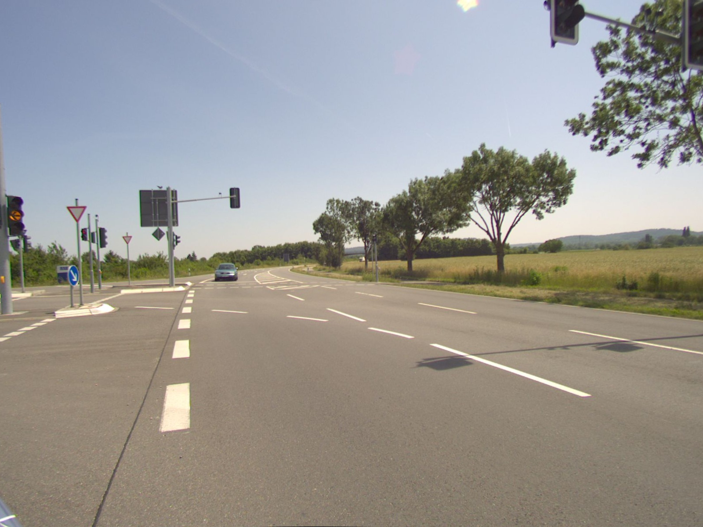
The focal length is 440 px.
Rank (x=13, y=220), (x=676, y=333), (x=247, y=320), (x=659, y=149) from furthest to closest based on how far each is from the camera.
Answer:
(x=659, y=149), (x=13, y=220), (x=247, y=320), (x=676, y=333)

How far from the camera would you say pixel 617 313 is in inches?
504

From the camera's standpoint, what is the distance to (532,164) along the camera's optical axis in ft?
103

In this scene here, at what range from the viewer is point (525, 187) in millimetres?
28301

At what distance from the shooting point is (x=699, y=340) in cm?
822

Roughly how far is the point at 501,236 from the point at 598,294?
9.92m

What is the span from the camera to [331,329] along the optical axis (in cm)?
958

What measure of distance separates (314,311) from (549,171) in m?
22.3

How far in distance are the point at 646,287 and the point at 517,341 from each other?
16.8 metres

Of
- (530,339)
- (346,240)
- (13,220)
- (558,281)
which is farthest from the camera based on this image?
(346,240)

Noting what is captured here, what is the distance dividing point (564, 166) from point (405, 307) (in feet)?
69.1

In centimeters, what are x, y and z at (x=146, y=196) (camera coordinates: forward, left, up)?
(2653, 1281, 410)

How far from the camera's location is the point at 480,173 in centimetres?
2882

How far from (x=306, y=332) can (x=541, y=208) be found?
91.2 ft

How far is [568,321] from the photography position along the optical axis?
10.9 metres

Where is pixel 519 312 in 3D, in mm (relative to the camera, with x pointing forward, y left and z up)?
(12905, -4766, -1352)

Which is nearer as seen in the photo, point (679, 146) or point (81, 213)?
point (81, 213)

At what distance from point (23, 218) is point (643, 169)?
25.7 meters

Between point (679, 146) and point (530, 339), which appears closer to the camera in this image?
point (530, 339)

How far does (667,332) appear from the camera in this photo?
9.07 meters

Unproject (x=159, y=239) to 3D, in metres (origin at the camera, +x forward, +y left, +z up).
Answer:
(26.72, 12.10, 1.50)

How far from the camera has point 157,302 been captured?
17360mm

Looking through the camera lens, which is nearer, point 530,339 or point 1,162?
point 530,339
